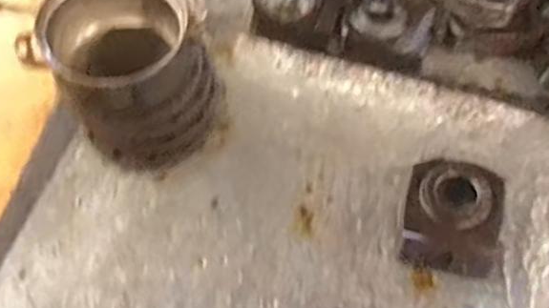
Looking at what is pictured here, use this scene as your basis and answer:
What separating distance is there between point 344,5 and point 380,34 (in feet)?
0.51

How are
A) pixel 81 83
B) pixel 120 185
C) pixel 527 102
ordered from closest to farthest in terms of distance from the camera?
pixel 81 83, pixel 120 185, pixel 527 102

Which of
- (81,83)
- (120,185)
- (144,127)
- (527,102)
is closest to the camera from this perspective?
(81,83)

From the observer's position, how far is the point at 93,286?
1018mm

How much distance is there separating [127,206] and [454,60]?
29.77 inches

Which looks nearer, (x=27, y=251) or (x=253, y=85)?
(x=27, y=251)

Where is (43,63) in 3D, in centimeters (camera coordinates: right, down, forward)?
(-36.3, -14.3, 91.3)

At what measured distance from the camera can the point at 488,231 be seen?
1049mm

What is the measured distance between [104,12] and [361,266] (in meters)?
0.66

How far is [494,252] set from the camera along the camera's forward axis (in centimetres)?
104.5

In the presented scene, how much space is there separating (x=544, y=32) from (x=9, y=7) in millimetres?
1236

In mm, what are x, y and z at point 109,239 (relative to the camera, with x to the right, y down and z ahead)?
(-303, 157, 1067)

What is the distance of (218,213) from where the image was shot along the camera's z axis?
111.0 cm

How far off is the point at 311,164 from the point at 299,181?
0.151ft

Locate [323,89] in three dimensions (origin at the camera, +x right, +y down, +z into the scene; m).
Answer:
(0.099, -0.133, 1.214)

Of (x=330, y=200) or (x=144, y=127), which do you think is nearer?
(x=144, y=127)

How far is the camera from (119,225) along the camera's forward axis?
108.3 centimetres

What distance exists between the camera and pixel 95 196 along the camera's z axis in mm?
1106

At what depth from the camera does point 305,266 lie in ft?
3.49

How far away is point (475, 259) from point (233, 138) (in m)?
0.50

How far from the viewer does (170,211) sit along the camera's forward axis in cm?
111.0

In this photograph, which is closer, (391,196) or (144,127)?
(144,127)

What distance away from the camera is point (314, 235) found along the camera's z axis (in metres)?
1.10
